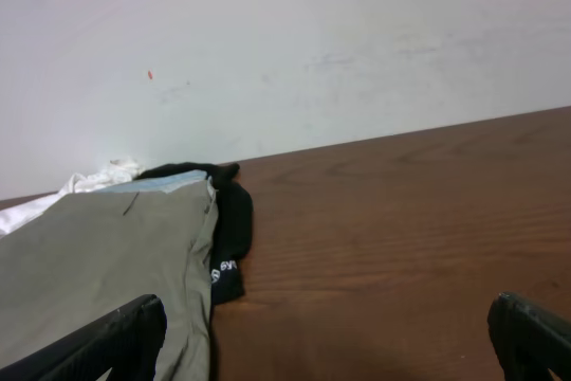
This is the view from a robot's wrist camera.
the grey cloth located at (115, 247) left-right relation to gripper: left
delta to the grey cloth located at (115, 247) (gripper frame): left by 23.0 cm; down by 14.4 cm; forward by 23.2 cm
